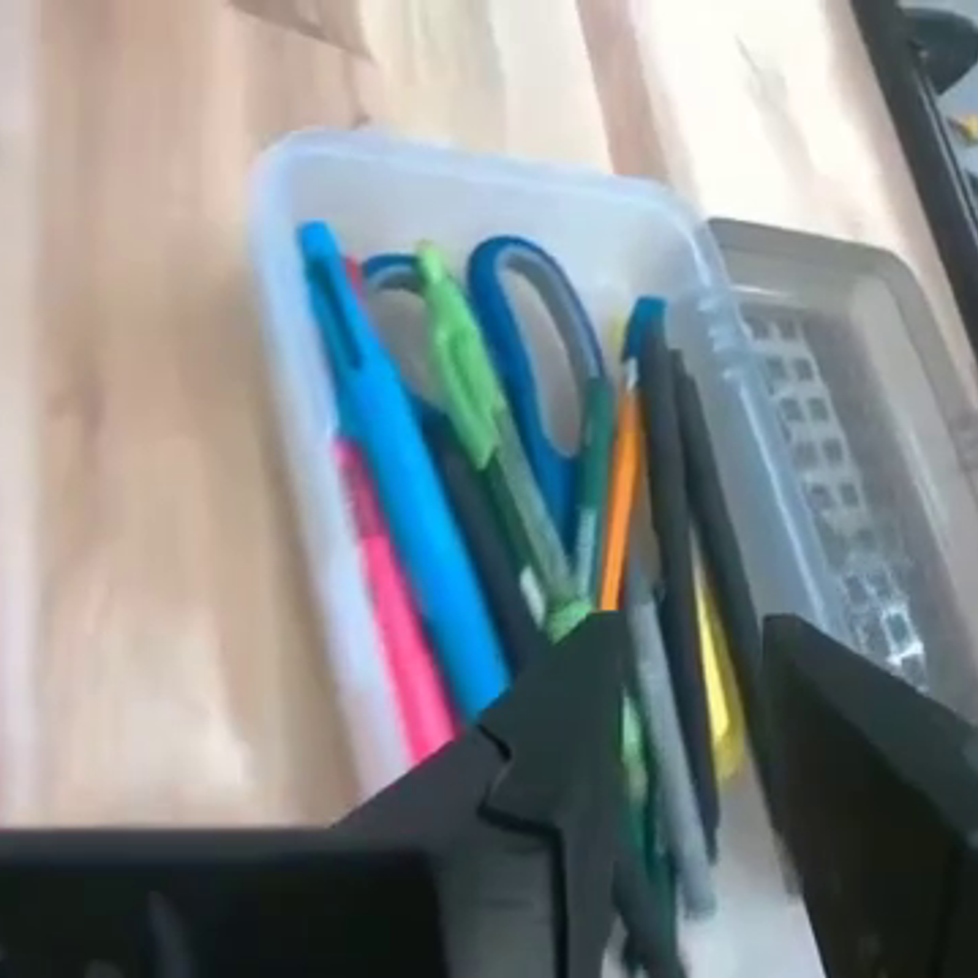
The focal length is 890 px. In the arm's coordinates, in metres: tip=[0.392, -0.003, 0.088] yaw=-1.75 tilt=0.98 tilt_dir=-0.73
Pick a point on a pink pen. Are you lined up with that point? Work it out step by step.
Pink pen: pixel (423, 706)
Going straight down, the gripper lands at: (354, 751)
Gap right in the picture ~ 0.009 m
Gap up in the picture ~ 0.009 m
Picture right, in the arm's axes = (cos(yaw), sin(yaw)) = (cos(-1.75), sin(-1.75)) = (-0.178, -0.984)
Picture up, in the arm's axes = (-sin(yaw), cos(yaw)) = (0.984, -0.178)
Move = gap right * picture right + gap up * picture up = 0.009 * (-0.178, -0.984) + 0.009 * (0.984, -0.178) = (0.007, -0.010) m
Target = tip + move = (0.392, -0.003) + (0.007, -0.010) = (0.399, -0.013) m
Distance to move = sqrt(0.007**2 + (-0.010)**2) = 0.012 m
Lined up (within 0.02 m)? 0.012 < 0.02, so yes
